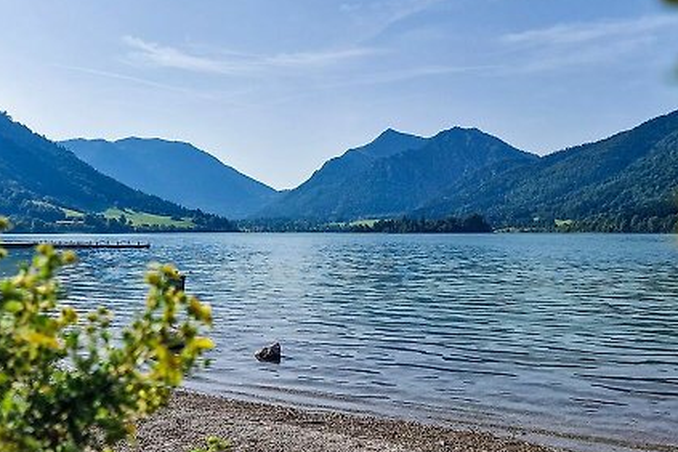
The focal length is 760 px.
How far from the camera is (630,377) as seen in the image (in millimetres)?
34124

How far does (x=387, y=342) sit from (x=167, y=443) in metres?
25.9

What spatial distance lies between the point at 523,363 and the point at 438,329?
12070mm

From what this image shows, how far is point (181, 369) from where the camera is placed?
142 inches

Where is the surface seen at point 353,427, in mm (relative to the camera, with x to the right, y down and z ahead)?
(437, 6244, 23584)

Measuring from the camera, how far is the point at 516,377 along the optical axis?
110ft

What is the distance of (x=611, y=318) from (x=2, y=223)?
55674 millimetres

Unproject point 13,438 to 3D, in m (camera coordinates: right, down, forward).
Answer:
(-1.49, 0.98, 3.40)

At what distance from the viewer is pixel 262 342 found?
4325cm

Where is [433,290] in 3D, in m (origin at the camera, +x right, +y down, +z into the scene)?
(9.44, 6.52, 76.88)

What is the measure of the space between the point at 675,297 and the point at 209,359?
7184 cm

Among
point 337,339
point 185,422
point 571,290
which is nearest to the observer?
point 185,422

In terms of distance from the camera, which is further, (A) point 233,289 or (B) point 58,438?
(A) point 233,289

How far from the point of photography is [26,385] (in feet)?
12.4

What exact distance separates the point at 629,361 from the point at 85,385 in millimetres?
38010

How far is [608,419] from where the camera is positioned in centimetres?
2662

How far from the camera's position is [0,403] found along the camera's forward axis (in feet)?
11.8

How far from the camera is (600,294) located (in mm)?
72681

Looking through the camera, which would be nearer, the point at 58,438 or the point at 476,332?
the point at 58,438

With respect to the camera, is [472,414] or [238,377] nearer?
[472,414]

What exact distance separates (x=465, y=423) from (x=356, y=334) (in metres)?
21.0

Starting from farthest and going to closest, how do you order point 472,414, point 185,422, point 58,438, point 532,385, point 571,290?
point 571,290 > point 532,385 > point 472,414 > point 185,422 > point 58,438

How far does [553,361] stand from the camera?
3764 cm
